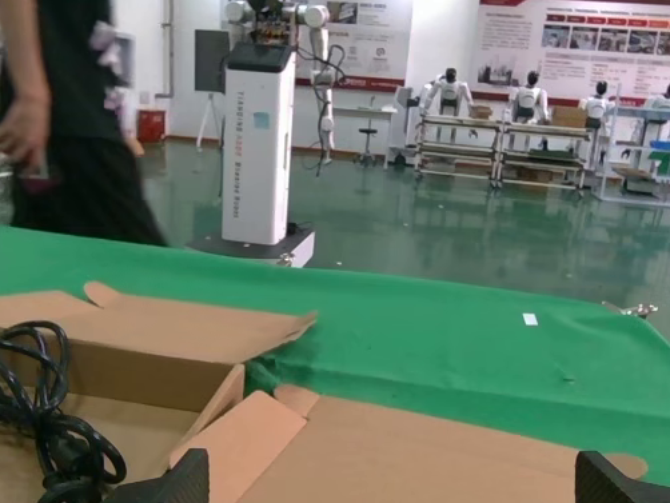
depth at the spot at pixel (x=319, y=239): 3.86 meters.
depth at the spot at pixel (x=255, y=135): 2.52 meters.
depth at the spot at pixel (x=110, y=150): 1.27 meters.
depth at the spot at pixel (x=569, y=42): 5.95 meters.
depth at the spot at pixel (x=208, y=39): 6.31 meters.
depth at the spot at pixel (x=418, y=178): 6.08 meters.
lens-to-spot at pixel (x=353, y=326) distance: 0.65 meters.
